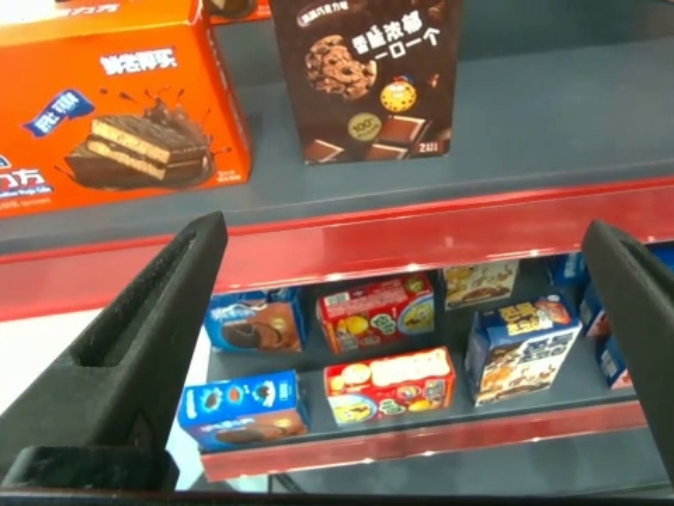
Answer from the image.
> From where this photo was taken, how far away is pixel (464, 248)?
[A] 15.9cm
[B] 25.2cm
B
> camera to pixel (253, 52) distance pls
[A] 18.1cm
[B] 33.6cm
B
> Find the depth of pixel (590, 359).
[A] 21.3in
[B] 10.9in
A
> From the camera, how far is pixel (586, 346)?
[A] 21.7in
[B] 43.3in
A
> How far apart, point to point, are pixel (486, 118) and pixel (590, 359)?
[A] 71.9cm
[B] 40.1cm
B
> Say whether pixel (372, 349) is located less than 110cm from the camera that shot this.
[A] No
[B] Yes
B
